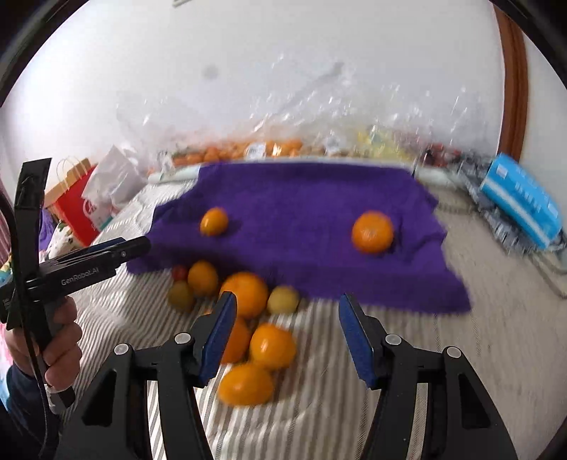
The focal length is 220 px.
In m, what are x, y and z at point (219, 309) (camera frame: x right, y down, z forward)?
(-0.032, 0.032, 0.094)

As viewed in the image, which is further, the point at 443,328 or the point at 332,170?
the point at 332,170

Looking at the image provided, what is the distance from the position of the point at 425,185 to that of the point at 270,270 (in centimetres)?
30.2

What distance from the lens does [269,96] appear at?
0.386 meters

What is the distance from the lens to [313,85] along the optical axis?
36.6 cm

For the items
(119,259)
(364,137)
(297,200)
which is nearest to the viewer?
(119,259)

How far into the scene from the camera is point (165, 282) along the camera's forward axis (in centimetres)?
22.4

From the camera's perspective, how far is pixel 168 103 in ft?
1.027

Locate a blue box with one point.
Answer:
(521,205)

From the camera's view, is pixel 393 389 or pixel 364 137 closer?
pixel 393 389

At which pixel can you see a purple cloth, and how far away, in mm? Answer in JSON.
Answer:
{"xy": [301, 205], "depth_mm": 294}

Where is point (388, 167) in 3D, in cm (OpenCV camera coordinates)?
(15.1, -11.1, 29.0)

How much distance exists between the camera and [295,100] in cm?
38.3

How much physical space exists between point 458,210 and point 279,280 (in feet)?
0.945

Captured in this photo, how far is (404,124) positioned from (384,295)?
12.87 inches

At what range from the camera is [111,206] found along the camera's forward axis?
1.692 ft

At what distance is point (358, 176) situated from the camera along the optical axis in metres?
0.308

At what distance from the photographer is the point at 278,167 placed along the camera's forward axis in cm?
34.1

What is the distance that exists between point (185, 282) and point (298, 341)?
0.408ft
